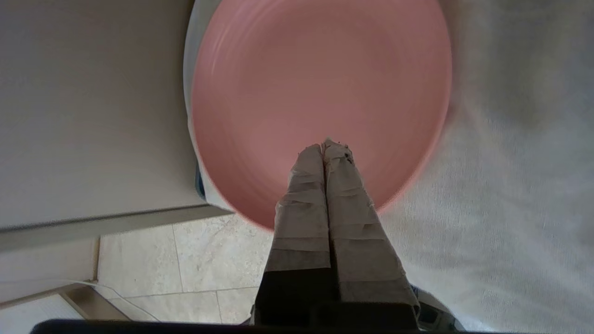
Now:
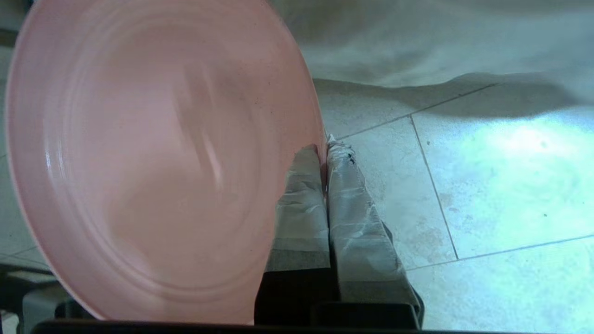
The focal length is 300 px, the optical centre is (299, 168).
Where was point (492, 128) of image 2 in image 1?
out of view
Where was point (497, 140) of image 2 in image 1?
out of view
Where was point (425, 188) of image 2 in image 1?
out of view
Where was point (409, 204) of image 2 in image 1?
out of view
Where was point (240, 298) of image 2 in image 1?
out of view
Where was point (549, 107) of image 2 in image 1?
out of view
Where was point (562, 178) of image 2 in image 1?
out of view
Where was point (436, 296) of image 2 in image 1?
out of view
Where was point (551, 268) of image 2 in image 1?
out of view
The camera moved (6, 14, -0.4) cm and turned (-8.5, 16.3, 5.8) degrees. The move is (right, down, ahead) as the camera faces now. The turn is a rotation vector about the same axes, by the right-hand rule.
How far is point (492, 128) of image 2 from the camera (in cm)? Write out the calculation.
In image 1: out of view, so can't triangulate
Estimated depth ~ 57.4 cm
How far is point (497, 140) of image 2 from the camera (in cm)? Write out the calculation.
In image 1: out of view, so can't triangulate
Estimated depth ~ 57.4 cm
